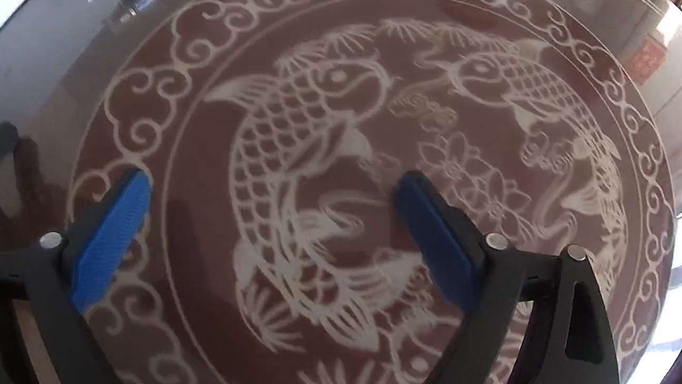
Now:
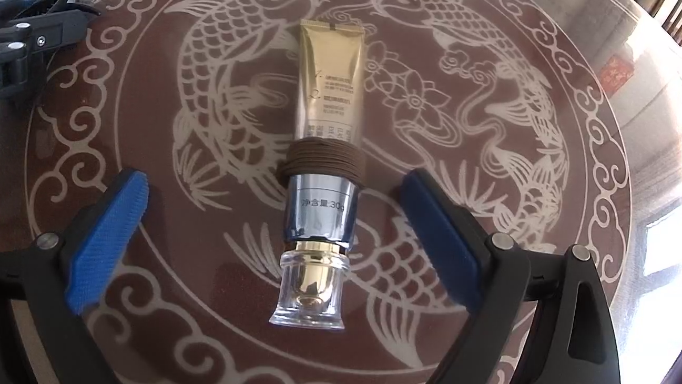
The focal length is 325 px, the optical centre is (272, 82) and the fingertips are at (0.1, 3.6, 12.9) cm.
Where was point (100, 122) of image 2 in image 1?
[147, 251]
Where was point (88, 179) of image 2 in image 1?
[144, 314]
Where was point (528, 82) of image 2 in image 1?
[600, 158]
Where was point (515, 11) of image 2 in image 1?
[587, 61]
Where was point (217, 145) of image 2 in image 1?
[287, 285]
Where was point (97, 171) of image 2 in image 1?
[153, 307]
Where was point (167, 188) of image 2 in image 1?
[234, 330]
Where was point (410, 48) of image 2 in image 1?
[491, 136]
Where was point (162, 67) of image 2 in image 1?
[211, 183]
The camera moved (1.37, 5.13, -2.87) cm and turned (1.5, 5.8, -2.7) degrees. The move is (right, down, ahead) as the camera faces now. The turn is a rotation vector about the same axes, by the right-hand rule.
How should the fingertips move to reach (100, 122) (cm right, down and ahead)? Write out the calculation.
In image 1: (147, 251)
Lens distortion: too large to triangulate
Estimated depth ≈ 13.5 cm
Right of the camera ≈ -8.0 cm
Down from the camera ≈ 1.9 cm
From the fingertips = (right, down, depth) − fingertips = (-8.0, 1.9, 13.5) − (0.1, 3.6, 12.9) = (-8.1, -1.7, 0.6) cm
If I closed now, would that point be between the fingertips? no
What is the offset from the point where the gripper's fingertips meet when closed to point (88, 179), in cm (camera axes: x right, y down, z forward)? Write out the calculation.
In image 1: (144, 314)
Lens distortion: too large to triangulate
Estimated depth ≈ 11.8 cm
Right of the camera ≈ -7.8 cm
Down from the camera ≈ 4.1 cm
From the fingertips = (right, down, depth) − fingertips = (-7.8, 4.1, 11.8) − (0.1, 3.6, 12.9) = (-7.9, 0.5, -1.1) cm
If I closed now, would that point be between the fingertips? no
